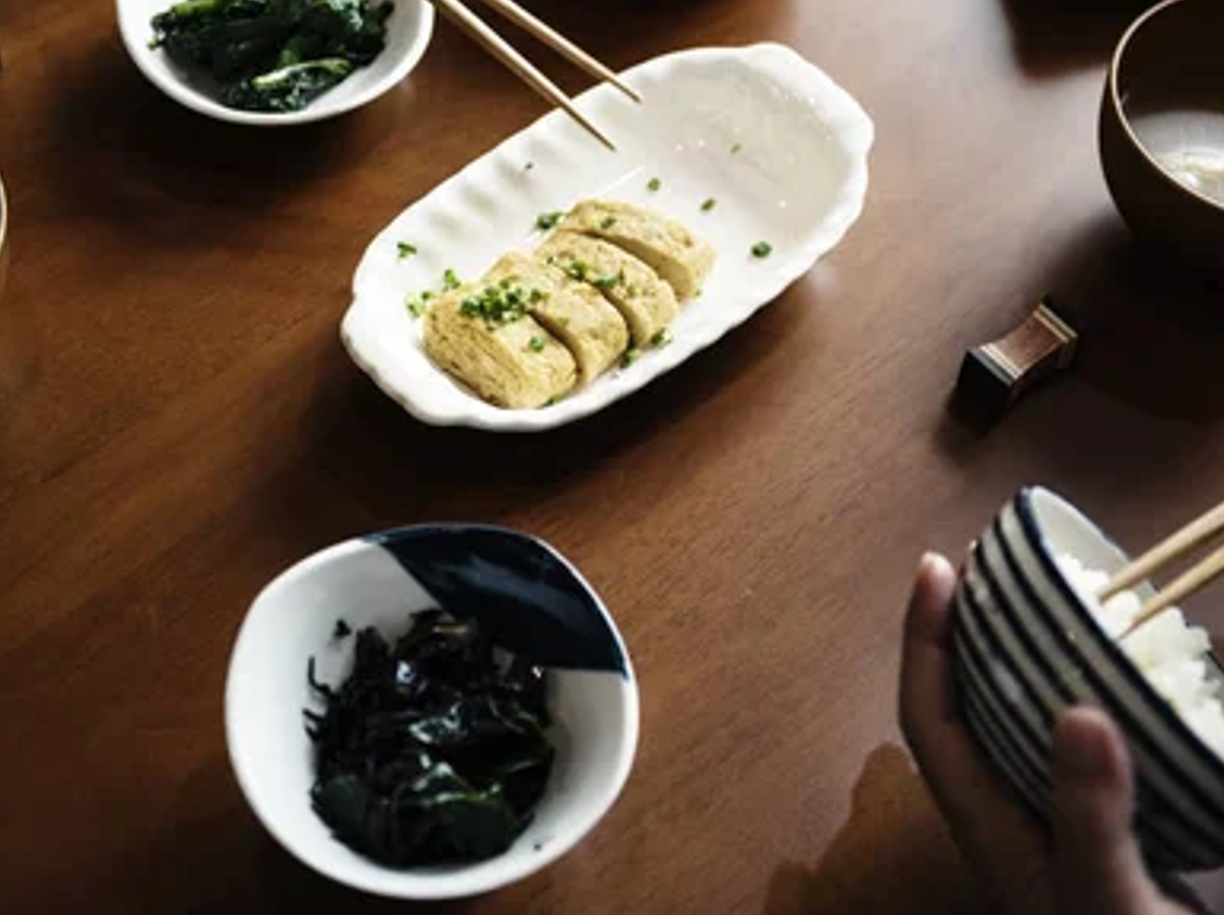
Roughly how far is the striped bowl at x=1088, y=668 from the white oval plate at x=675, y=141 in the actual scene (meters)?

I get 0.308 m.

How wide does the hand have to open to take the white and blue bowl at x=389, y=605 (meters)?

Somewhere near 0.116 m.

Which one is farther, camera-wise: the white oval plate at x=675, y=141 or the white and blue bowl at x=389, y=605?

It's the white oval plate.

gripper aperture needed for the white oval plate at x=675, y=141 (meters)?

It measures about 0.099 m.

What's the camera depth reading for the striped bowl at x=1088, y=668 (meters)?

Looks like 0.589 m.

